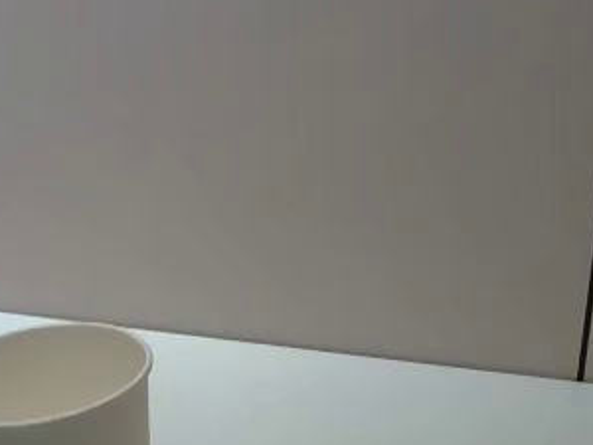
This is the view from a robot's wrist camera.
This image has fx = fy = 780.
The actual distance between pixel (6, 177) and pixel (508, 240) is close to 37.8 centimetres.
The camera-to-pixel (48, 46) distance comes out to 56.4 centimetres.
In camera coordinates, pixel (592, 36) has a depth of 44.2 centimetres.
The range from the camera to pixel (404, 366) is 54.6 centimetres.
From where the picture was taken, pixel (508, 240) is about 50.0 centimetres away.
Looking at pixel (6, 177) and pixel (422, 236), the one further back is pixel (6, 177).
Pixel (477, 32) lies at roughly 46.4 centimetres from the camera.
